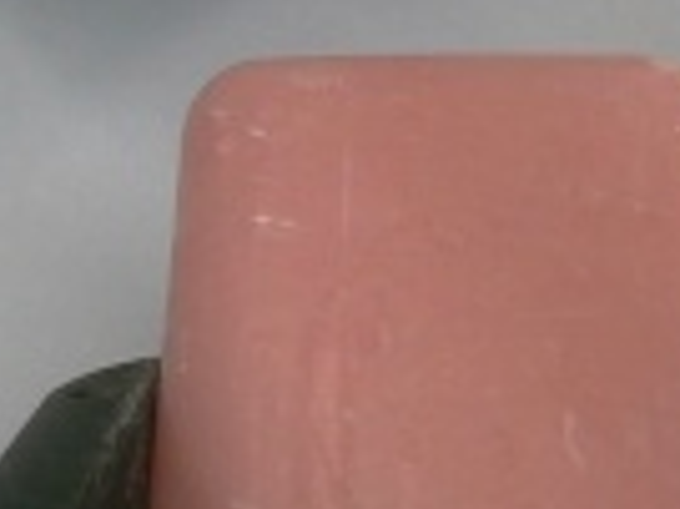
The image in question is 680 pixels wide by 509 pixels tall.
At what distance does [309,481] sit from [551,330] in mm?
24

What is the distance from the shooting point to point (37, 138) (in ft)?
0.553

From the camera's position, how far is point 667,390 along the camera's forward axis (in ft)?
0.286

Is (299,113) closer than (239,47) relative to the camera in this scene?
Yes

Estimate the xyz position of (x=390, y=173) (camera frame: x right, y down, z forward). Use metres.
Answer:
(0.005, -0.007, 0.099)

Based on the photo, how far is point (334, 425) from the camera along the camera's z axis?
0.086 meters

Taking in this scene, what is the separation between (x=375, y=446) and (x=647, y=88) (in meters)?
0.044

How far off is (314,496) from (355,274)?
0.020 meters

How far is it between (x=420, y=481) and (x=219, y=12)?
112mm

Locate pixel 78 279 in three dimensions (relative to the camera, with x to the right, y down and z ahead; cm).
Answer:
(-3.7, 0.4, 15.9)

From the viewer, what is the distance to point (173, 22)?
0.177m

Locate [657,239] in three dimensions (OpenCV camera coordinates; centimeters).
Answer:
(2.7, -0.1, 9.4)

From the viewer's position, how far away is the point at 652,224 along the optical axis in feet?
0.312

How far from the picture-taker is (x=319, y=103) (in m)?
0.104

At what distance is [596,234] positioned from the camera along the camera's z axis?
0.095m

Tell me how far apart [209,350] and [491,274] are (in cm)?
2.5

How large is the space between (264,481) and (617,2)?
0.122m

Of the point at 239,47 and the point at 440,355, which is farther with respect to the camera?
the point at 239,47

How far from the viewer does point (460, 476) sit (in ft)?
0.274

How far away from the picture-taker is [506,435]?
0.280 feet

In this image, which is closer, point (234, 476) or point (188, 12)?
point (234, 476)
